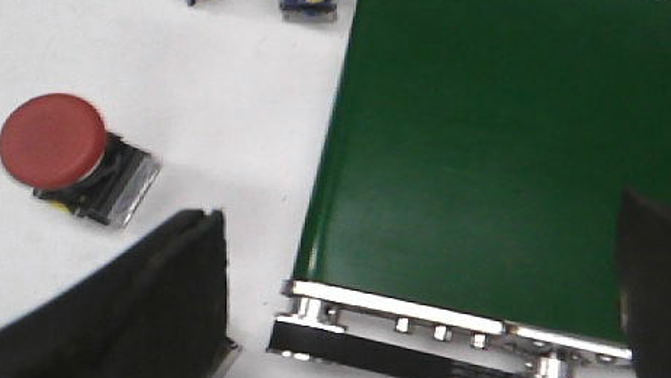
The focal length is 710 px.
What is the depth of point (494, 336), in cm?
26.0
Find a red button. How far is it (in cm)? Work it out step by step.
Location: (53, 137)
Opposite edges: (26, 102), (78, 180)
Size in pixels = √((78 − 26)² + (180 − 102)²) = 94 px
True size ≈ 3.7 cm
Distance from the camera = focal length × true size / size in pixels = 710 × 3.7 / 94 = 27.9 cm
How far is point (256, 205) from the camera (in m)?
0.336
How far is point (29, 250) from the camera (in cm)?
32.3
